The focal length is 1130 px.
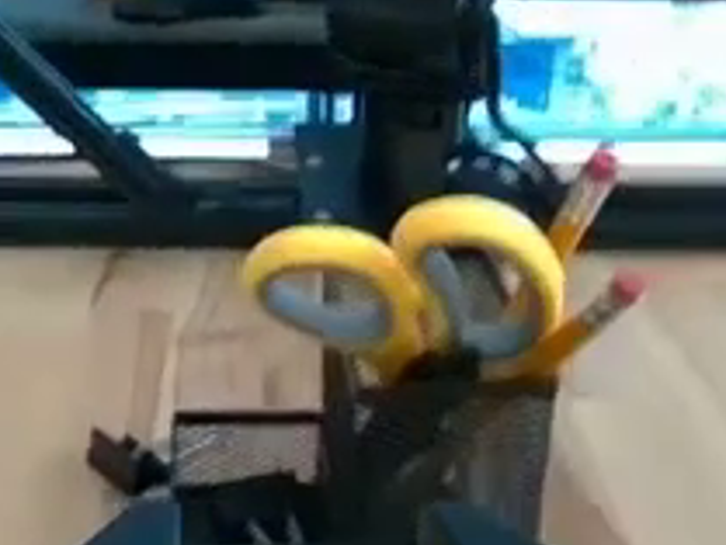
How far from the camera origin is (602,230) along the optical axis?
0.67 metres

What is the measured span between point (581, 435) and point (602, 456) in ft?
0.05

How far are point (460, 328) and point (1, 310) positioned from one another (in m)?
0.35

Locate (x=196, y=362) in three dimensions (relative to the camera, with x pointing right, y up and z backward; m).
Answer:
(-0.078, -0.042, -0.515)

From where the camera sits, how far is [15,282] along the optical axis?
1.935ft

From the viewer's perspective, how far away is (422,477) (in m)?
0.30

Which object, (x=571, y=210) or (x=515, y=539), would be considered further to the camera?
(x=571, y=210)

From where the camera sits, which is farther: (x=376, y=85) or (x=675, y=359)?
(x=376, y=85)

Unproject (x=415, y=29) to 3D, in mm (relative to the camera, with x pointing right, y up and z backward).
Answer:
(24, 124, -599)

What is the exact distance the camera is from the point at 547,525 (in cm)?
41.2

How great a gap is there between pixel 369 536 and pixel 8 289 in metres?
0.34

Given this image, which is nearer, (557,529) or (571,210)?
(571,210)

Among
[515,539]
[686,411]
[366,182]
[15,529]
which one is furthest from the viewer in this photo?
[366,182]

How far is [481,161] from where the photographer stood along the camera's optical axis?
67.7cm

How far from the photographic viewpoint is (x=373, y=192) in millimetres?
658

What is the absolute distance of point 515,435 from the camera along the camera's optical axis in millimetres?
298

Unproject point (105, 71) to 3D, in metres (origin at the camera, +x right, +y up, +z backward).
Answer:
(-0.215, 0.167, -0.927)

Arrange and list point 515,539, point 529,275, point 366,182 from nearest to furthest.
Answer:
point 515,539
point 529,275
point 366,182

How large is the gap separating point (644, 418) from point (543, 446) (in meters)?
0.20

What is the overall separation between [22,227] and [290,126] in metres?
0.28

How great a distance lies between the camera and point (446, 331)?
282mm

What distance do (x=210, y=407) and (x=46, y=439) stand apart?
7.1 cm

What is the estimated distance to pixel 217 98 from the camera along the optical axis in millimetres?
920
